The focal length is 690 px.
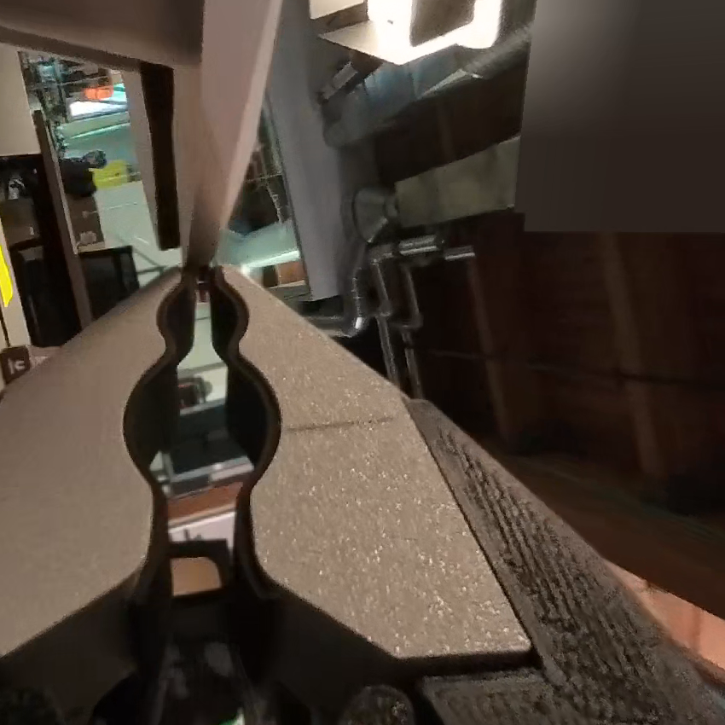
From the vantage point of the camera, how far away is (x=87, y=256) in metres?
3.189

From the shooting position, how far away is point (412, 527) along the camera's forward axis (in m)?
0.081

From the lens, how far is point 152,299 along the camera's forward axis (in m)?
0.113

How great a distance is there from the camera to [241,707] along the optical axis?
2.060 m

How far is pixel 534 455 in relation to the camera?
16.104 ft

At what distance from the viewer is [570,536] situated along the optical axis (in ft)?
0.278

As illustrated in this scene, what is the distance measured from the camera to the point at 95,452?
0.082 m

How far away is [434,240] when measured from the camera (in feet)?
14.487

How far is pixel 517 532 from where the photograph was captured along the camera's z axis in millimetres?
83
